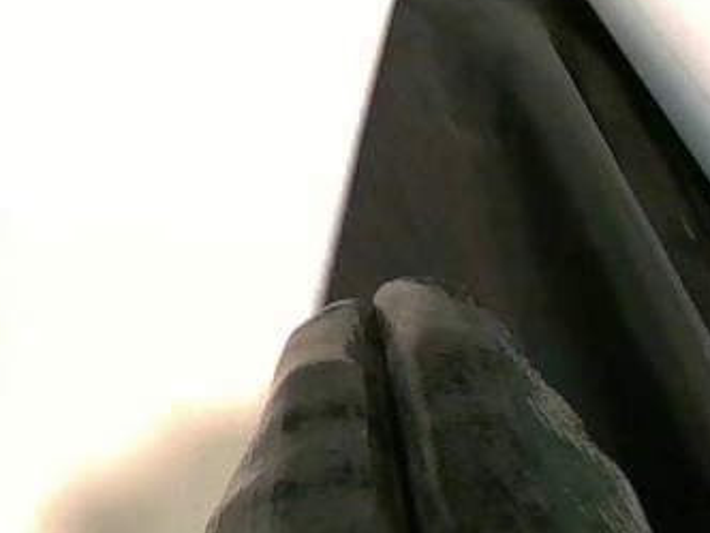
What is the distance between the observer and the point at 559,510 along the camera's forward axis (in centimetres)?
6.1

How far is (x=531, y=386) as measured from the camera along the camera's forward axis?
0.07 m

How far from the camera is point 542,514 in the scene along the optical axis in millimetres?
61

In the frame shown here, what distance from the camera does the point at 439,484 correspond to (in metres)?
0.06

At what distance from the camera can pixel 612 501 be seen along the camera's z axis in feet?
0.21

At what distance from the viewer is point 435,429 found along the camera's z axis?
2.68 inches

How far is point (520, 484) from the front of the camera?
0.206 ft

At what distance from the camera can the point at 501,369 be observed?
73 millimetres
